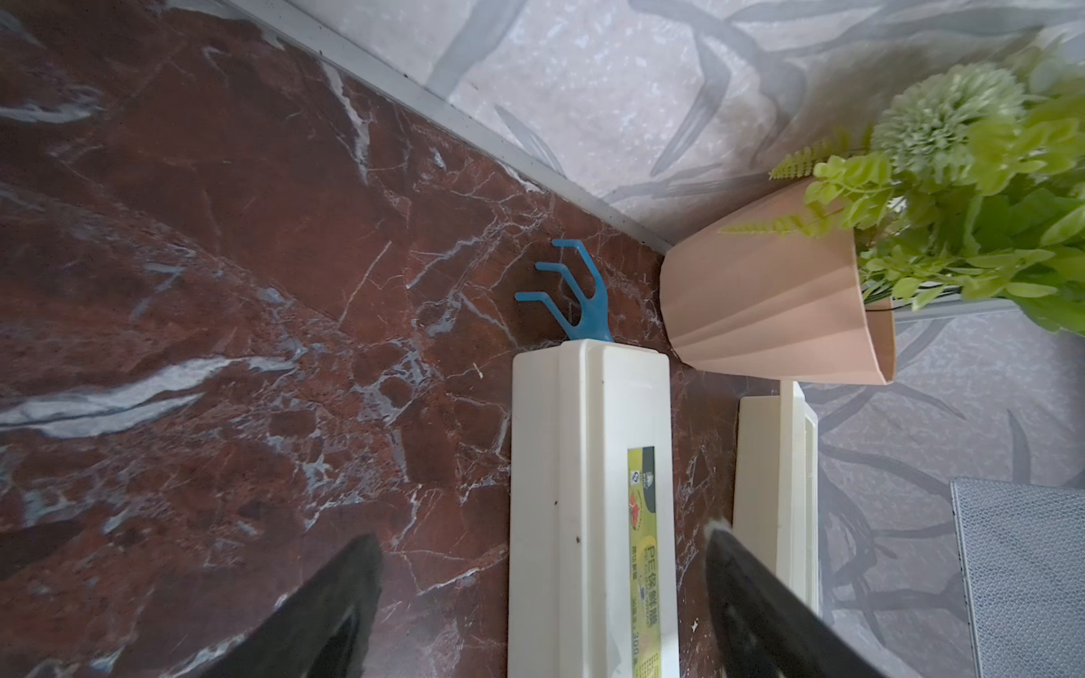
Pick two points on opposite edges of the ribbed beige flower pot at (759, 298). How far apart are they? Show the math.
Physical span ≈ 18.3 cm
Opposite edges: (683, 361), (858, 274)
Span in the image = √((858 − 683)² + (361 − 274)²) = 195 px
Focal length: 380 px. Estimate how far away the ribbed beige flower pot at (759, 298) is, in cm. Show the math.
Depth = focal length × physical span / span in the image = 380 × 18.3 / 195 = 35.7 cm
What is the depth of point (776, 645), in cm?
6.6
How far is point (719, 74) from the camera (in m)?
0.275
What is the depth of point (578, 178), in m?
0.389
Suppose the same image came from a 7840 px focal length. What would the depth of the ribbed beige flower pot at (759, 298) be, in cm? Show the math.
Depth = focal length × physical span / span in the image = 7840 × 18.3 / 195 = 735.8 cm
